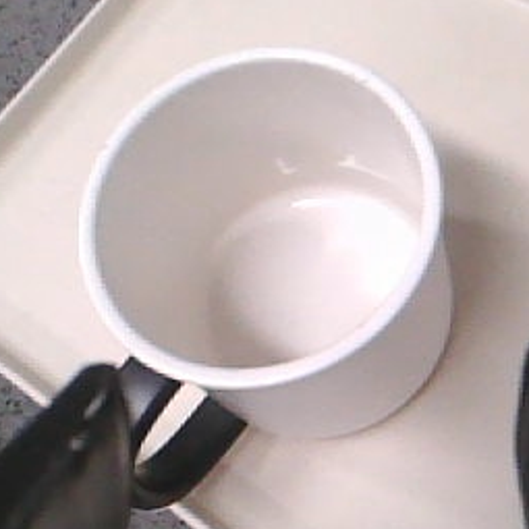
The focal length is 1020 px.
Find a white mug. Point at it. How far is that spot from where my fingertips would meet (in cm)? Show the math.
Where the fingertips would meet: pixel (341, 430), depth ≈ 11.7 cm
White mug: pixel (264, 258), depth ≈ 34.8 cm
Ahead = object depth - fingertip depth = 34.8 - 11.7 = 23.1 cm
Right of the fingertips ≈ -2.0 cm
Down from the fingertips ≈ 0.5 cm
Straight-line distance = √(ahead² + right² + down²) = √(23.1² + (-2.0)² + 0.5²) = 23.2 cm
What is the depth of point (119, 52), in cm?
40.1
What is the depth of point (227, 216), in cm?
35.0
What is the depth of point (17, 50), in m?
0.414
